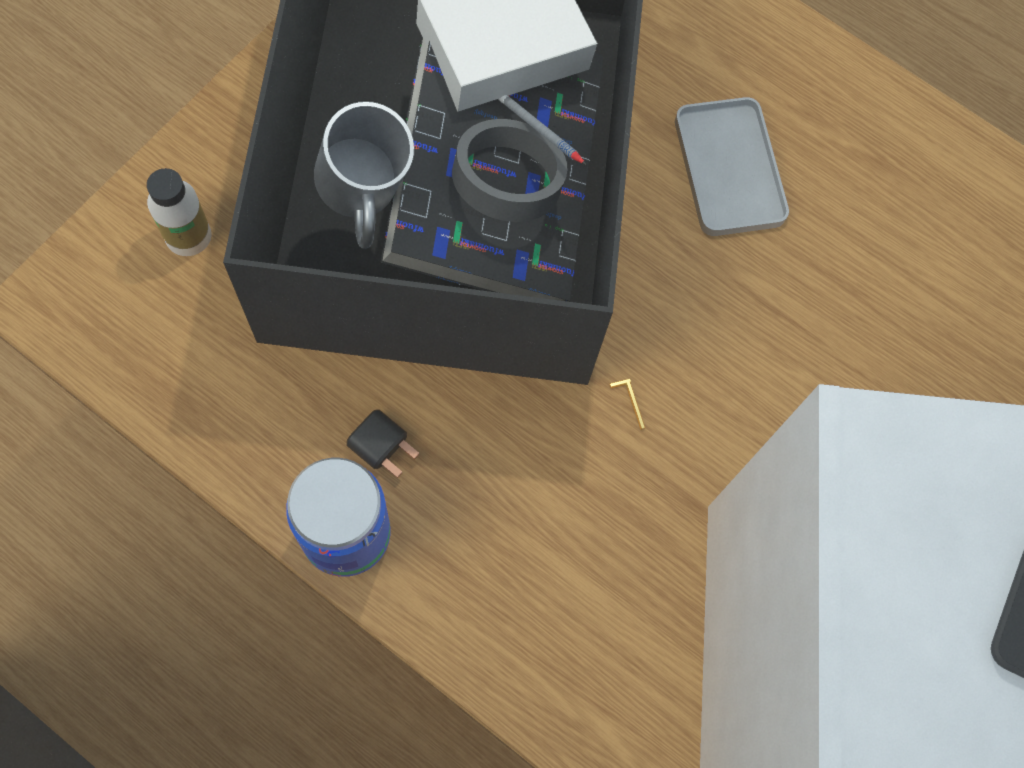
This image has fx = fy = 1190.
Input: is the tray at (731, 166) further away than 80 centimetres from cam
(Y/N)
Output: Y
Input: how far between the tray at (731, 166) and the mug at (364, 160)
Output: 36.6 centimetres
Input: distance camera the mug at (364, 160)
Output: 100.6 centimetres
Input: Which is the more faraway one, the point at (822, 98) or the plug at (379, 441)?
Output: the point at (822, 98)
